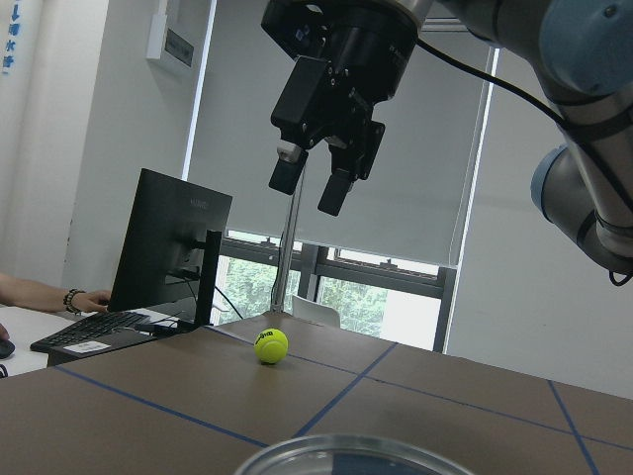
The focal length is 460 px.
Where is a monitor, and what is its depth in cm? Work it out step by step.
Pixel: (170, 252)
Endpoints: (160, 304), (189, 183)
Size in pixels = sqrt((189 - 160)^2 + (304 - 183)^2) = 124 px
Real size: about 31.3 cm
Depth = focal length * real size / size in pixels = 460 * 31.3 / 124 = 116.1 cm
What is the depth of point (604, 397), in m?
1.090
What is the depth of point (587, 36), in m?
0.314
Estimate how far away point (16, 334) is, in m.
1.124
